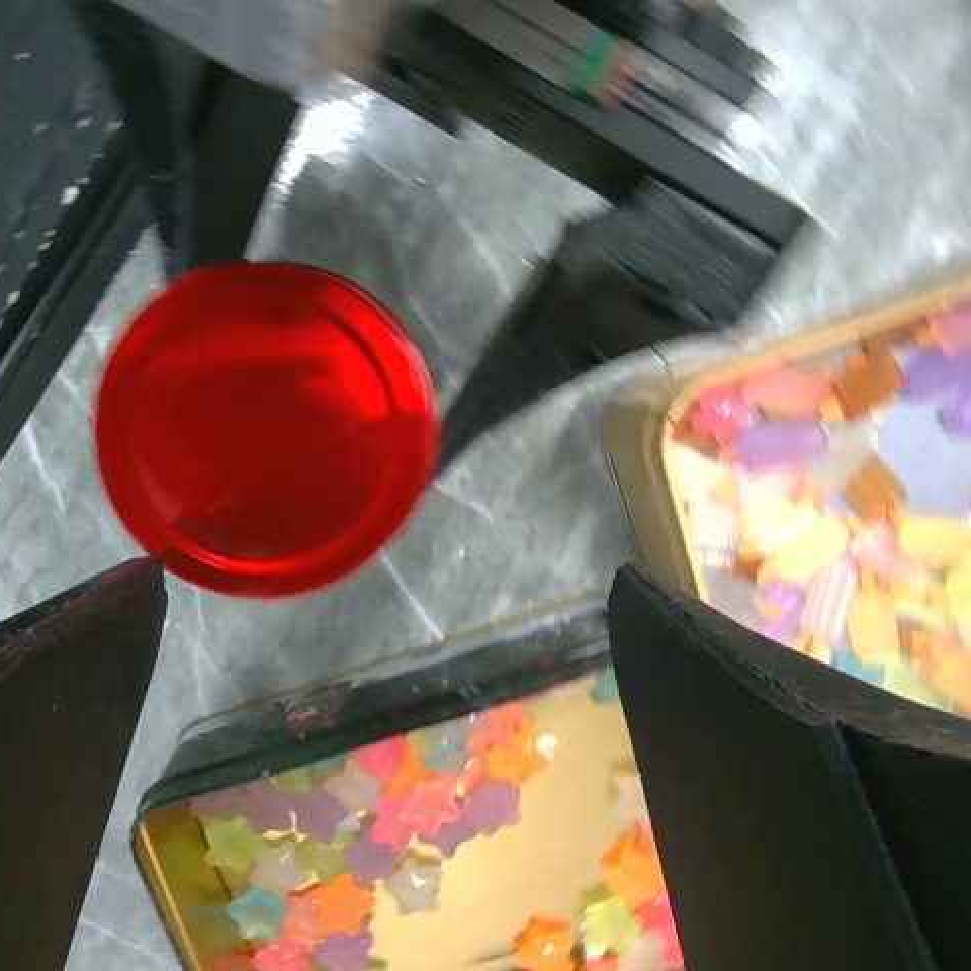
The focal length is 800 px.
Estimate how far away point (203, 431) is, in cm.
14.4
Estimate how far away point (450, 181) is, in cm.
25.7
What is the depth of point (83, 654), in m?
0.12
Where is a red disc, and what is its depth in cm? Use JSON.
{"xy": [268, 413], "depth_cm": 14.4}
